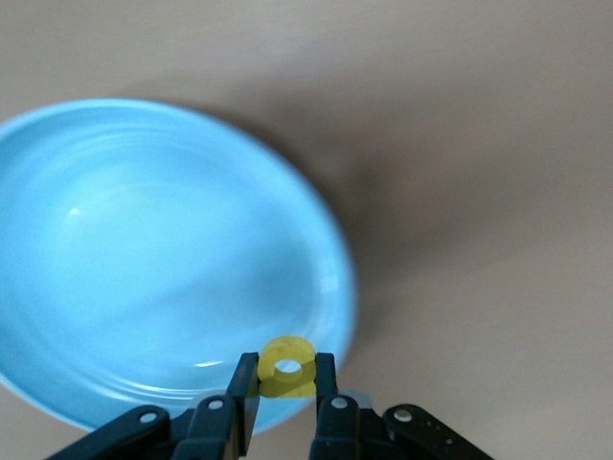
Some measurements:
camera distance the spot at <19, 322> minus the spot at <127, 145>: 3.2 cm
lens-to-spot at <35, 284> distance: 19.3 cm
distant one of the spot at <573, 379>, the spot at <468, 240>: the spot at <573, 379>
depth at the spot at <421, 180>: 18.5 cm
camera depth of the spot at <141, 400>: 22.0 cm
